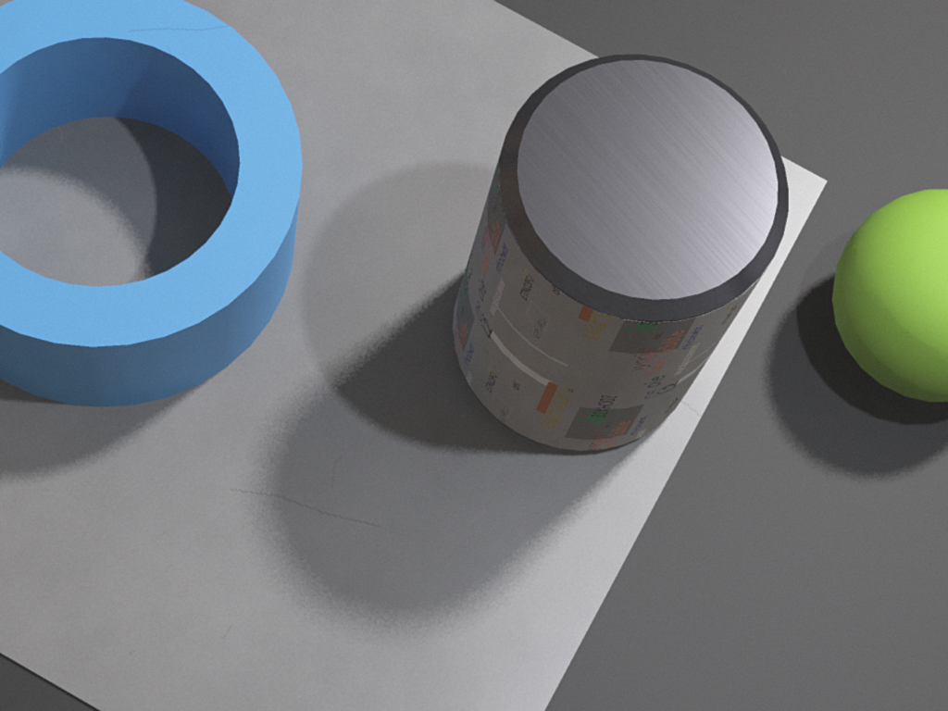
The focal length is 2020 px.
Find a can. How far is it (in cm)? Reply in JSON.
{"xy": [616, 248], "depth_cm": 49.5}
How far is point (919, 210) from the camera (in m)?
0.577
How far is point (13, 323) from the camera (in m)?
0.535
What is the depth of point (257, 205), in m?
0.555
